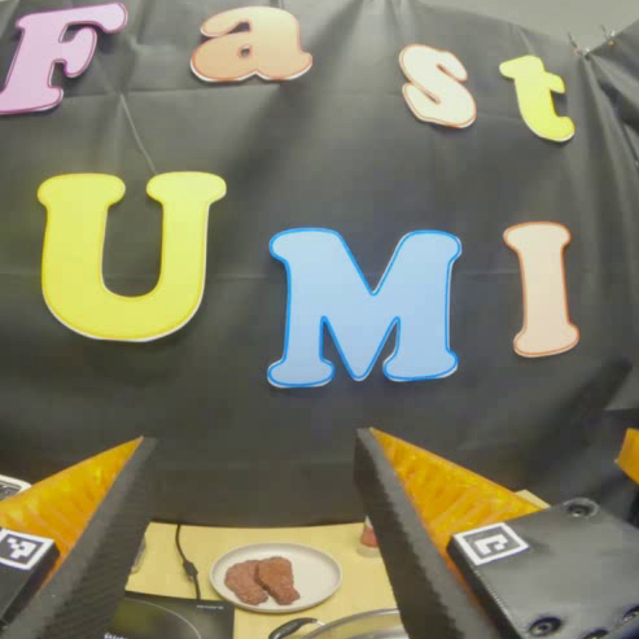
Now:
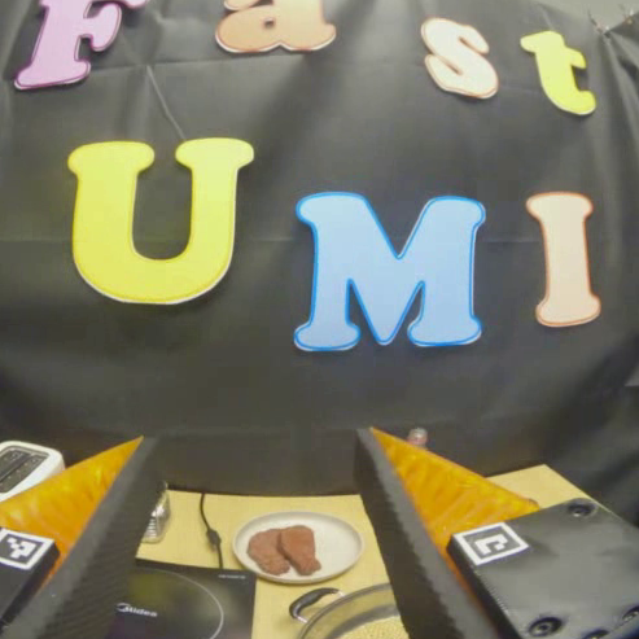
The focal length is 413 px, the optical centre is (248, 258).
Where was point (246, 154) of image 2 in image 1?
[218, 189]
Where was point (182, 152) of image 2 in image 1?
[152, 186]
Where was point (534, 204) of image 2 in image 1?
[512, 235]
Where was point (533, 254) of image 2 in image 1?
[510, 286]
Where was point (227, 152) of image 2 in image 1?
[199, 186]
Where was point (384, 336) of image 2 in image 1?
[359, 372]
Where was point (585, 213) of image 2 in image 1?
[563, 242]
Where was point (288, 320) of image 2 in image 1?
[261, 357]
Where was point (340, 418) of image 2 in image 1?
[314, 452]
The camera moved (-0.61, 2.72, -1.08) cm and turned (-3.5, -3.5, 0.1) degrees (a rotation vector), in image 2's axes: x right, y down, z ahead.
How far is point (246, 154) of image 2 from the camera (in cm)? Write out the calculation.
Same point in image 1: (218, 189)
Lens distortion: too large to triangulate
Depth by eye ≈ 72.9 cm
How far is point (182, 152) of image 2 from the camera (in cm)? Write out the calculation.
Same point in image 1: (152, 186)
Lens distortion: too large to triangulate
Depth by eye ≈ 73.4 cm
